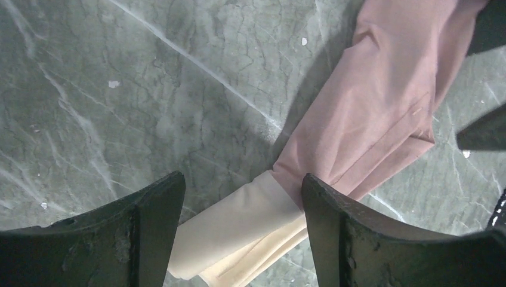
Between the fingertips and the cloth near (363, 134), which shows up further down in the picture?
The fingertips.
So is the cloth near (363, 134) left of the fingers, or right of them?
Right.
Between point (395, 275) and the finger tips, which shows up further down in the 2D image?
Point (395, 275).
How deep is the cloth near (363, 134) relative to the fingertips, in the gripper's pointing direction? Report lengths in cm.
2.9 cm.
